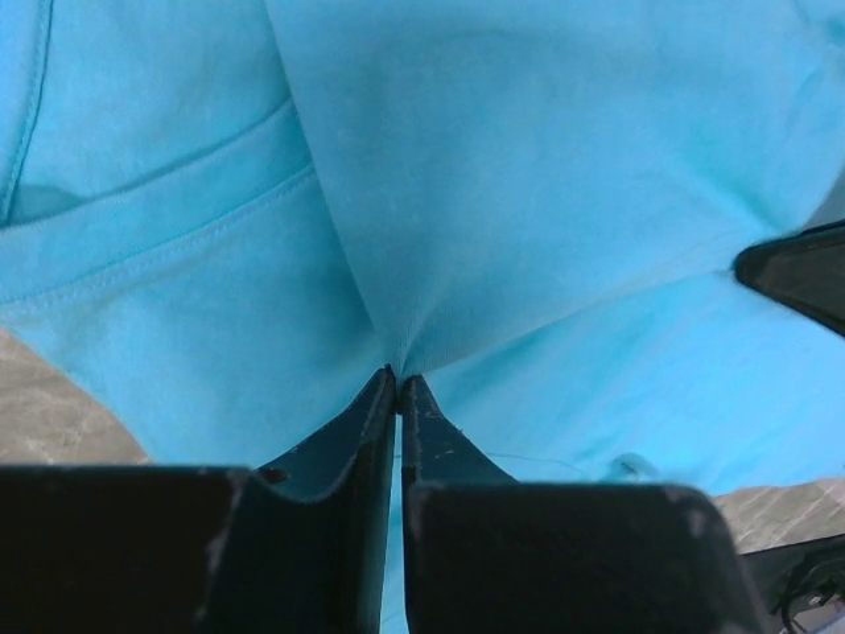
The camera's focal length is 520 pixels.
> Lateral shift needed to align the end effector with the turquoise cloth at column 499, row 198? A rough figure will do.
Right: 3 centimeters.
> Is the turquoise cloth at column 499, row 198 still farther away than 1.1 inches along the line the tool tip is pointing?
Yes.
